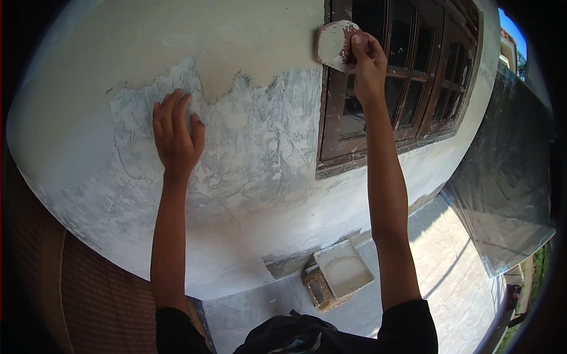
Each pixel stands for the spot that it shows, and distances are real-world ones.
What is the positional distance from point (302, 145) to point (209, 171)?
8.51 inches

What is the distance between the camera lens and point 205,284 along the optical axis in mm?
924

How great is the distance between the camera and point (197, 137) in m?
0.273

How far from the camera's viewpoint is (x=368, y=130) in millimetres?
287

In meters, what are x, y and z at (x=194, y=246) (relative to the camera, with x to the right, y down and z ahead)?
(-0.315, 0.233, 0.559)

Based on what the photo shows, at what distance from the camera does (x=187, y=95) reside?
9.10 inches

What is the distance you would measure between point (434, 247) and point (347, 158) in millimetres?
1792

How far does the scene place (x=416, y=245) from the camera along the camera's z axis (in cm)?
141.4

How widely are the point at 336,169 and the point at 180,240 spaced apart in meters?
0.466

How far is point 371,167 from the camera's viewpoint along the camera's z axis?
11.74 inches

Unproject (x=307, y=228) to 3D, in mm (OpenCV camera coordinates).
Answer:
(107, 204, 761)

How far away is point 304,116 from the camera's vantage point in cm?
35.4

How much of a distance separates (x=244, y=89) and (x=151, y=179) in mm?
268

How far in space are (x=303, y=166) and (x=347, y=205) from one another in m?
0.372

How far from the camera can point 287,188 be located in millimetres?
492

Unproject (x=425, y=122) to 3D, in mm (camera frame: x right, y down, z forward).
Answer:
(617, -255, 574)

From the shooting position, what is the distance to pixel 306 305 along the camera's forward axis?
1.162 metres

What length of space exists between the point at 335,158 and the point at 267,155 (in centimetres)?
23.8
